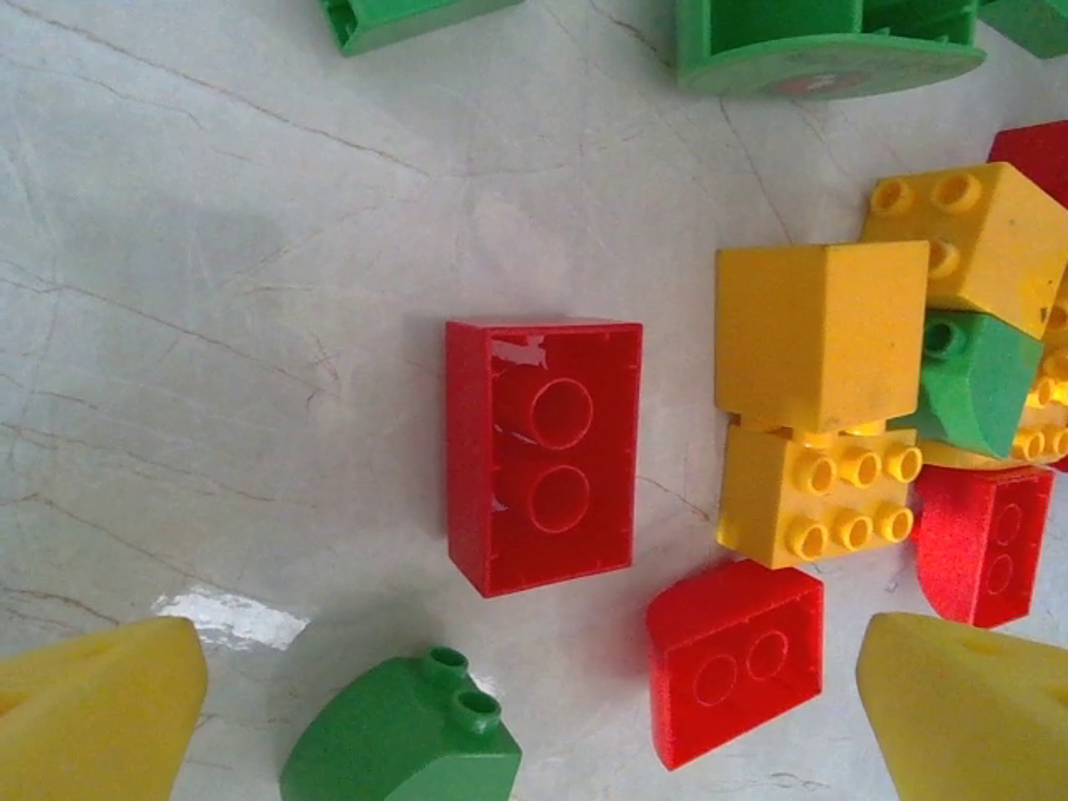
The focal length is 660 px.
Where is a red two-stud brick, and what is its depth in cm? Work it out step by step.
Position in the image: (539, 392)
Opposite edges: (544, 322), (544, 583)
Apparent size = 583 - 322 = 261 px
Real size ≈ 4.7 cm
Distance from the camera = focal length × real size / apparent size = 660 × 4.7 / 261 = 11.9 cm
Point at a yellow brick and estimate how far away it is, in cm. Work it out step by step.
Position in the image: (818, 321)
Opposite edges: (821, 246), (821, 431)
Apparent size = 431 - 246 = 185 px
Real size ≈ 3.7 cm
Distance from the camera = focal length × real size / apparent size = 660 × 3.7 / 185 = 13.2 cm
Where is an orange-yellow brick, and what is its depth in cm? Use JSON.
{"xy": [795, 504], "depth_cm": 15.2}
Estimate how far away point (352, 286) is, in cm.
11.8
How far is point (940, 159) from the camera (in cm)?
18.2
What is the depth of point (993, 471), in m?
0.189
